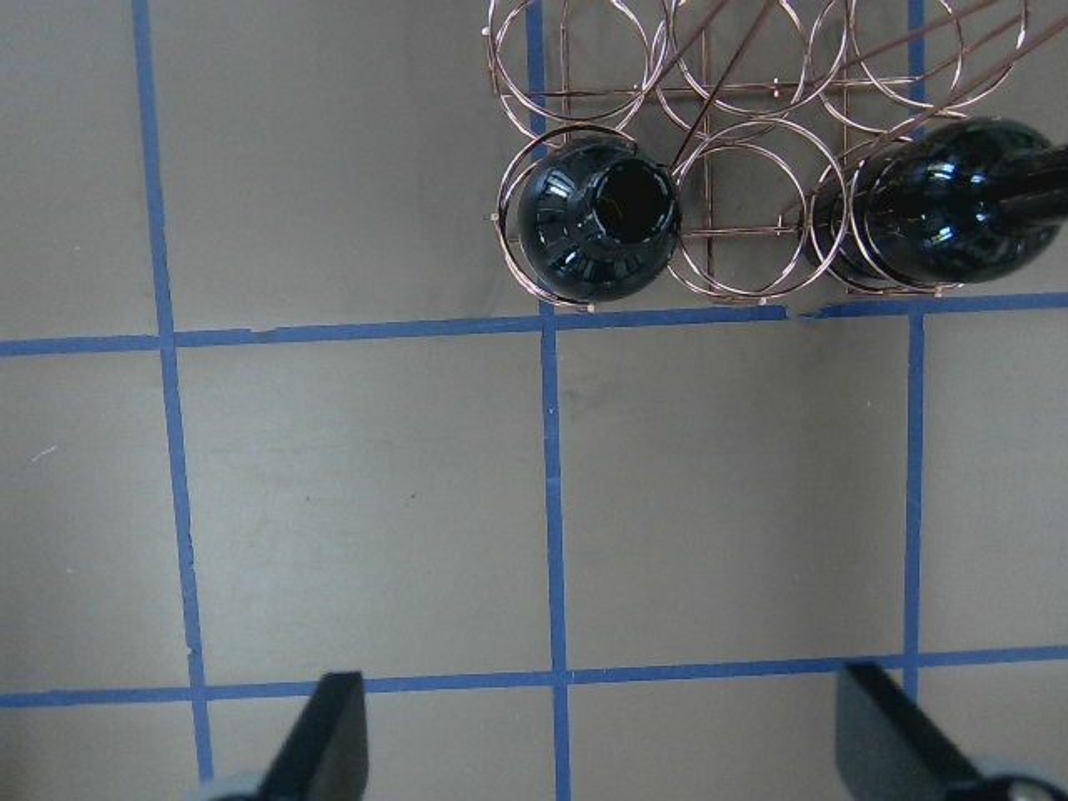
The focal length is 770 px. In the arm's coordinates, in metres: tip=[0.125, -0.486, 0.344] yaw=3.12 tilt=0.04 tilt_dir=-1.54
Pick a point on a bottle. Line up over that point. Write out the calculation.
Bottle: at (962, 204)
Where the gripper would land: (559, 460)
Gap right in the picture ≈ 0.164 m
Gap up in the picture ≈ 0.128 m
Picture right, in the arm's axes = (cos(yaw), sin(yaw)) = (cos(3.12), sin(3.12)) = (-1.000, 0.022)
Picture up, in the arm's axes = (-sin(yaw), cos(yaw)) = (-0.022, -1.000)
Move = gap right × picture right + gap up × picture up = 0.164 × (-1.000, 0.022) + 0.128 × (-0.022, -1.000) = (-0.167, -0.124) m
Target = tip + move = (0.125, -0.486) + (-0.167, -0.124) = (-0.042, -0.610) m
Distance to move = √((-0.167)² + (-0.124)²) = 0.208 m
Lined up already (within 0.02 m)? 0.208 ≥ 0.02, so no
